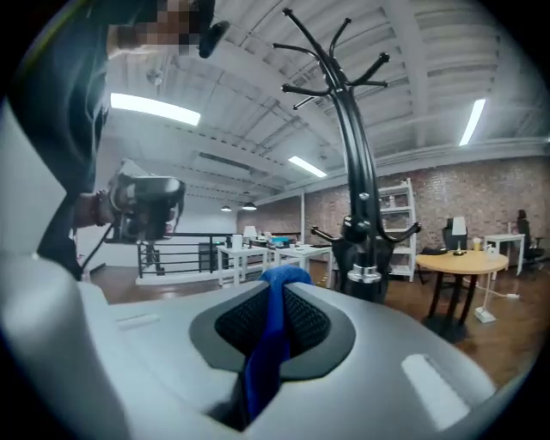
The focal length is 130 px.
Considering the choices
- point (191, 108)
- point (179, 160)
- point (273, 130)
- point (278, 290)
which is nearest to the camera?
point (278, 290)

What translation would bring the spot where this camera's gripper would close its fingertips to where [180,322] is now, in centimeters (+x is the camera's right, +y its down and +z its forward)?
(-4.8, 0.7, -5.6)

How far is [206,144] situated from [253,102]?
140.6 cm

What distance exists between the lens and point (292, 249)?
1.976m

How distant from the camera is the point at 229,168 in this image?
3318 millimetres

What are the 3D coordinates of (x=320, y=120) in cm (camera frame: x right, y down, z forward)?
(66.3, -147.7, 165.9)

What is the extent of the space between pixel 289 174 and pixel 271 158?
2.804 feet

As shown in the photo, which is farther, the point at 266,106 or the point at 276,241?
the point at 276,241

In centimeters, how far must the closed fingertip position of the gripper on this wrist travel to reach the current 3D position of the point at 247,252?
182.2

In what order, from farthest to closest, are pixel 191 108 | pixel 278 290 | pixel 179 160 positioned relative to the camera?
pixel 179 160 → pixel 191 108 → pixel 278 290

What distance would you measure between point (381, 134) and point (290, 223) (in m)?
4.053

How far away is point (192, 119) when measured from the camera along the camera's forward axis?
119.8cm

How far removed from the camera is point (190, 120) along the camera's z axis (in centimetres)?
120.4

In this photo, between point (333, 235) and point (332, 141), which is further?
point (333, 235)

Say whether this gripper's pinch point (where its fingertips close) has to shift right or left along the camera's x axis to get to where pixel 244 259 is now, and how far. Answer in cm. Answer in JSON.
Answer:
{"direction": "left", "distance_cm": 67.9}

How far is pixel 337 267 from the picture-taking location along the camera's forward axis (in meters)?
1.345

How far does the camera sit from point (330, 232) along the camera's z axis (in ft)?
12.503

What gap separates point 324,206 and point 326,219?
0.428 meters

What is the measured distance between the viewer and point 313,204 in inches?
171.93

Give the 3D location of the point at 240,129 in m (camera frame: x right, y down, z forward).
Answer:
(-0.748, -1.766, 2.258)

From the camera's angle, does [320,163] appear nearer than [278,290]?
No

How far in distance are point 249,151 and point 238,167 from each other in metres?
0.509

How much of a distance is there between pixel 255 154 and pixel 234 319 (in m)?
3.633

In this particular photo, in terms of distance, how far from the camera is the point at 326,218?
12.984 ft

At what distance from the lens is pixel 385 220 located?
8.706 ft

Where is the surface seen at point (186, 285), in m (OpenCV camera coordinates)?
(-1.701, 1.274, 1.955)

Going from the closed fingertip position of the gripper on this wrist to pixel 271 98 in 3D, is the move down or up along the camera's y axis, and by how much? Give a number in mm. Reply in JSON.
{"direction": "up", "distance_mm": 1879}
